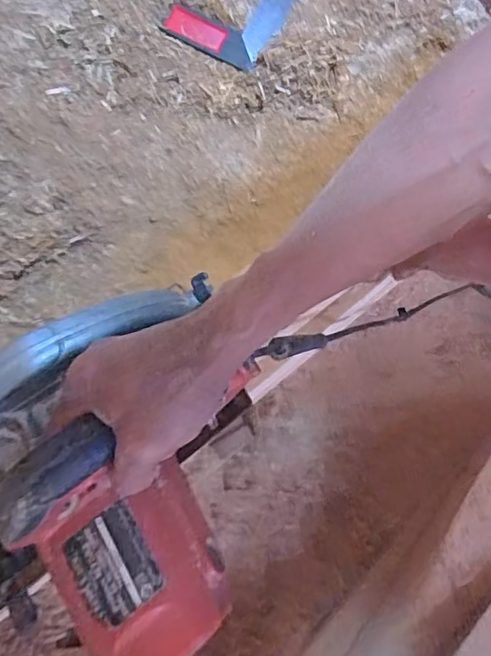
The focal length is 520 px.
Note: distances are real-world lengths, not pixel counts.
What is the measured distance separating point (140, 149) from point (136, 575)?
0.40 metres

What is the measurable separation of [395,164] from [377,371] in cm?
108.1

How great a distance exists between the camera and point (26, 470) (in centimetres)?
35.6

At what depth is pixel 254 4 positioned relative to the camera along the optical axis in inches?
22.87

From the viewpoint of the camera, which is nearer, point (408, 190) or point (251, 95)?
point (408, 190)

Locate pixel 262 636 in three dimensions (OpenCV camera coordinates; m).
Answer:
(0.047, 0.418, 0.977)

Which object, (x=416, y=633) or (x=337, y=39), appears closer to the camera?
(x=337, y=39)

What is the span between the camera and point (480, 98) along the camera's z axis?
24.0cm

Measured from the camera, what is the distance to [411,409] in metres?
1.29

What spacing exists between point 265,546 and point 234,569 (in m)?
0.07

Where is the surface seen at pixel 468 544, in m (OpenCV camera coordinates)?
(0.407, 0.351, 1.039)

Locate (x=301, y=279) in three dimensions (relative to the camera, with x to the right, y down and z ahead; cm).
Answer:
(3.6, -3.4, 32.2)

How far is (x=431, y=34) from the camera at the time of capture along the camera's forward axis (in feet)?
1.83

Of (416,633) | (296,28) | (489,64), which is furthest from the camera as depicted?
(416,633)

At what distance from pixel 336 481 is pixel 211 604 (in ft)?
2.52

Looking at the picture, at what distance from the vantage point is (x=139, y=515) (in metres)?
0.42

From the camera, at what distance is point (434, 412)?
1280mm

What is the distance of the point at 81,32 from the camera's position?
1.794ft

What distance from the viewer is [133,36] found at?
55.8 cm

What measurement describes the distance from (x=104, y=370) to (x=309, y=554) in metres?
0.80

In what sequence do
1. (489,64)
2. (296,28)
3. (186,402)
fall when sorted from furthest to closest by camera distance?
(296,28) → (186,402) → (489,64)

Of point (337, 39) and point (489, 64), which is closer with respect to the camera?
point (489, 64)

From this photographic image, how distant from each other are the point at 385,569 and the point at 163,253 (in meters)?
0.73
